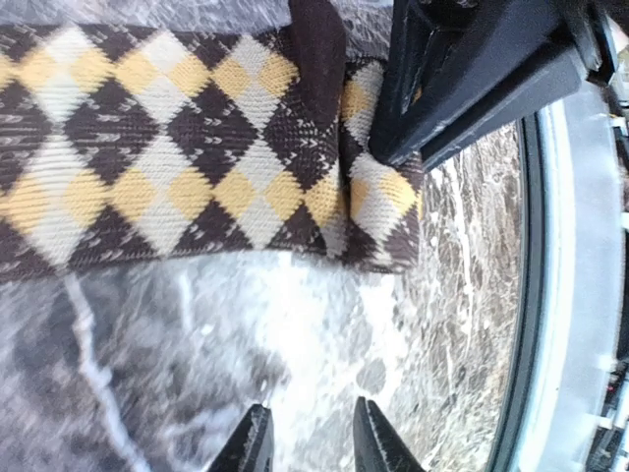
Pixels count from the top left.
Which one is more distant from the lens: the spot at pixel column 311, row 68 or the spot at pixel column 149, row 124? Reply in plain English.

Of the spot at pixel column 311, row 68 and the spot at pixel column 149, row 124, the one sitting further away is the spot at pixel column 311, row 68.

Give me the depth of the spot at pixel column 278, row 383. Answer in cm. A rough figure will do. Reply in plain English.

The spot at pixel column 278, row 383 appears at a camera distance of 11 cm.

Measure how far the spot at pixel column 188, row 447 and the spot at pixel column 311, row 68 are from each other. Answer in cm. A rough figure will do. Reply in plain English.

The distance of the spot at pixel column 188, row 447 from the spot at pixel column 311, row 68 is about 14 cm.

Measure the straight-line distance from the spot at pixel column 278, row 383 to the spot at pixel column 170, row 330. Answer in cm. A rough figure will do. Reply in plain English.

The spot at pixel column 170, row 330 lies at a distance from the spot at pixel column 278, row 383 of about 4 cm.

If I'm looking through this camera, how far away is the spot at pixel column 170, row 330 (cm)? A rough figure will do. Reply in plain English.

The range from the camera to the spot at pixel column 170, row 330 is 9 cm.

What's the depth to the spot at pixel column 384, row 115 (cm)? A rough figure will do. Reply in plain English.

The depth of the spot at pixel column 384, row 115 is 11 cm.

